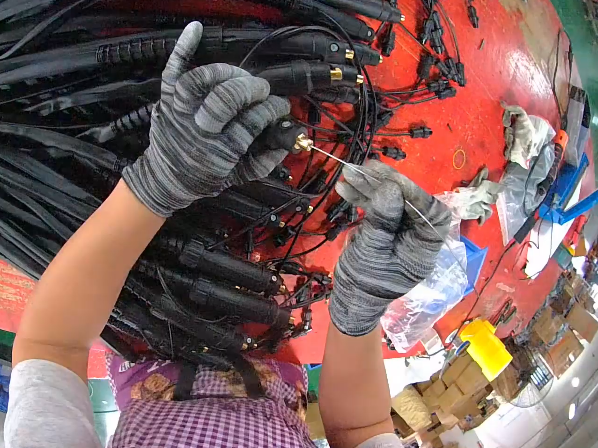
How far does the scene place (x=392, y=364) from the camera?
125.7 cm

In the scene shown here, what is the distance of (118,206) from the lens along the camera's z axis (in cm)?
19.8

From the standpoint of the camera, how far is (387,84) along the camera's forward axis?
349 millimetres

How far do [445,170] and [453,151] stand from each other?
0.038 meters

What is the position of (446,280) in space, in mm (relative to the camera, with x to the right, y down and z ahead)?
(264, 92, 452)

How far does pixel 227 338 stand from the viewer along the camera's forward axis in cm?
30.7

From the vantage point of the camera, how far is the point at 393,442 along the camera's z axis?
0.780 feet

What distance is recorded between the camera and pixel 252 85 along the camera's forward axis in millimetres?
162

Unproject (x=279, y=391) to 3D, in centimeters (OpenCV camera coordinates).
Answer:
(-2.2, 26.7, 40.5)

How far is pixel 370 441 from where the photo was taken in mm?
243

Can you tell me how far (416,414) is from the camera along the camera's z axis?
2.380 metres

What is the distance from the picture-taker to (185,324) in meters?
0.281

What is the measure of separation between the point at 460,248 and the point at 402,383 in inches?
46.88

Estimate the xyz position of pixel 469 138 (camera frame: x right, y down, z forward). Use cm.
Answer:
(32.4, -16.4, 45.4)
